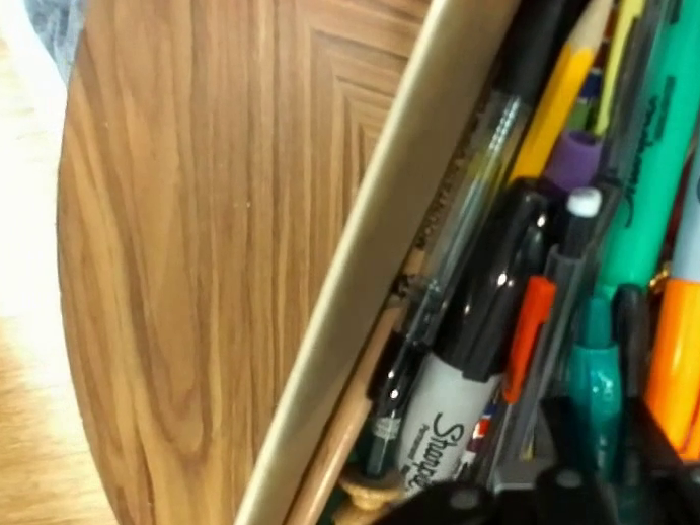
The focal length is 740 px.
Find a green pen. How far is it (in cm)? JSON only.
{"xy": [683, 54], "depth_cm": 16.4}
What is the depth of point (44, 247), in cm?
130.7
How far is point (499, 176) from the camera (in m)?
0.17
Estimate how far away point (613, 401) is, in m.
0.16
